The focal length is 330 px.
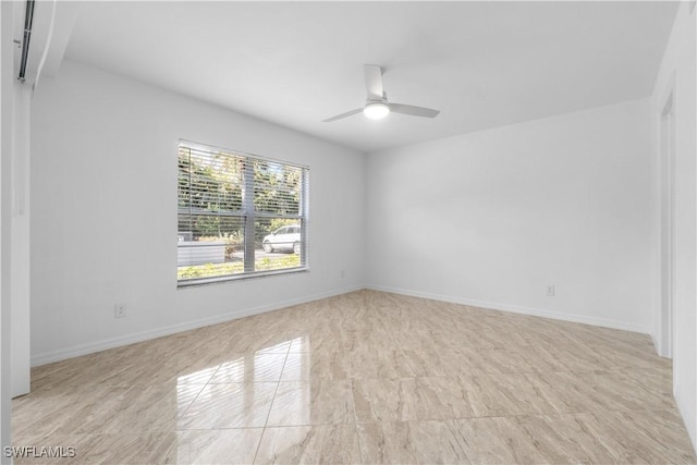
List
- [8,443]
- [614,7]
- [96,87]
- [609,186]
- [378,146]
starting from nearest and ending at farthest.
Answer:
[8,443]
[614,7]
[96,87]
[609,186]
[378,146]

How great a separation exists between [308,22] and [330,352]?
2556mm

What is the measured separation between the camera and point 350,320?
154 inches

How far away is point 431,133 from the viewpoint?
4.71m

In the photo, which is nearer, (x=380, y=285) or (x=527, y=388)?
(x=527, y=388)

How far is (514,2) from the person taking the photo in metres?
2.04

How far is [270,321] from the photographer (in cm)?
383

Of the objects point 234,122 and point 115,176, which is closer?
point 115,176

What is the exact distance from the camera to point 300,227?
15.9 feet

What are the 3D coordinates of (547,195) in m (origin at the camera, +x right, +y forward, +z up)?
(2.45, 4.08, 0.46)

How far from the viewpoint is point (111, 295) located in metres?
2.94

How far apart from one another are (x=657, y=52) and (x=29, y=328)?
16.7ft

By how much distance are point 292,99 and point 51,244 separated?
2.46 metres

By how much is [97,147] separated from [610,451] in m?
4.07

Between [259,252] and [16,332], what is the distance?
244 centimetres

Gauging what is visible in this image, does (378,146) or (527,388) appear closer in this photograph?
(527,388)

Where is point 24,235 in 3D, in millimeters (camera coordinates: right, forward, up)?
(-2079, 2125, -21)

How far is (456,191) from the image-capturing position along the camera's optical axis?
4848mm

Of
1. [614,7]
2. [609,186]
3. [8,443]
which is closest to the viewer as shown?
[8,443]

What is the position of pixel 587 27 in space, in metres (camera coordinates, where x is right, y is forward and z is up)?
(1.64, 2.28, 1.41)

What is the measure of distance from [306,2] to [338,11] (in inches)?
8.1

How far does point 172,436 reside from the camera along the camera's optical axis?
1714 millimetres

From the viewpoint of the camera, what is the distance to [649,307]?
345 cm
